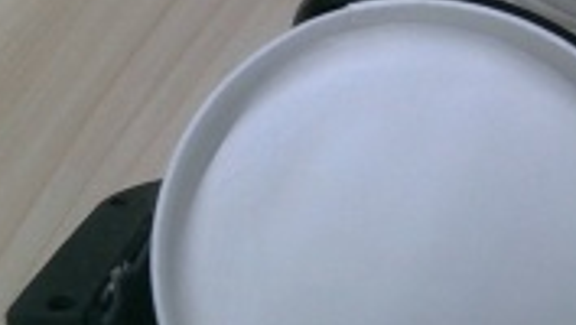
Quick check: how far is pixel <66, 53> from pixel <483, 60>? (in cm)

20.2

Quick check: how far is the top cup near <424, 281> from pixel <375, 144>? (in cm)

1.5

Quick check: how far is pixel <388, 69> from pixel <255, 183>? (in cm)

1.9

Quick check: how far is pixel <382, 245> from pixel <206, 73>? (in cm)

18.1

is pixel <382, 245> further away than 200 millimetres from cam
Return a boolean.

false

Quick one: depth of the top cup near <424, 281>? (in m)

0.069

